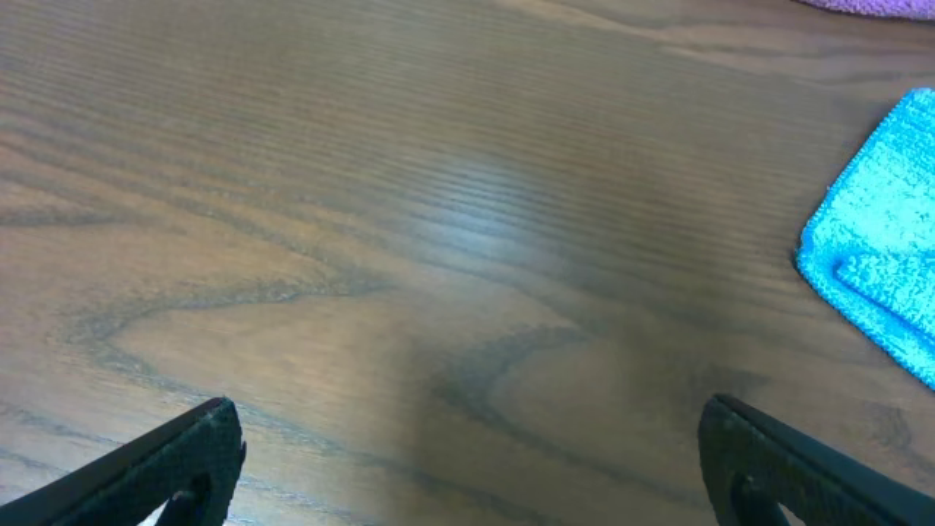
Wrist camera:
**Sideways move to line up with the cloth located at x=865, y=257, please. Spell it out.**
Right: seven inches.

